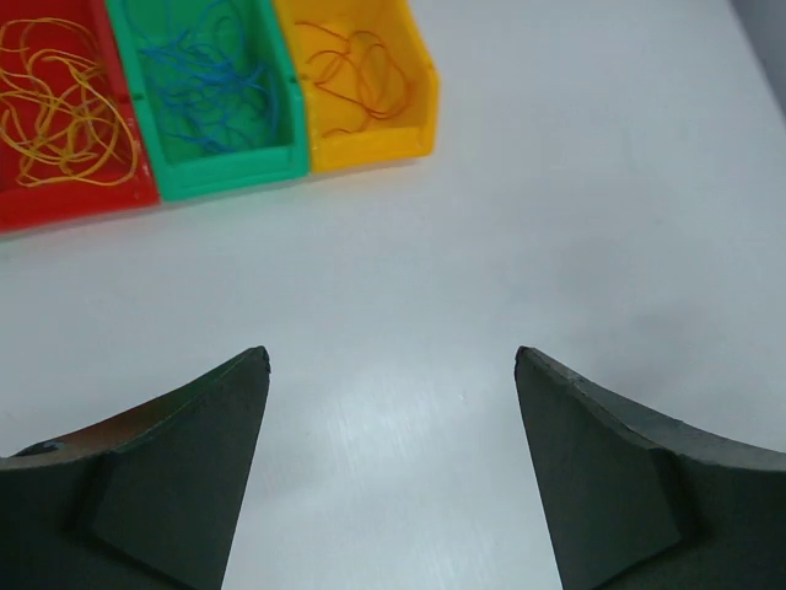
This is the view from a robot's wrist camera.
forward reach from the fingertips to the green bin at [233, 172]: 10 inches
forward reach from the fingertips to the red bin at [74, 203]: 8 inches
forward reach from the fingertips to the yellow bin at [369, 141]: 12 inches
the green bin at [233, 172] lateral offset from jaws: 5 inches left
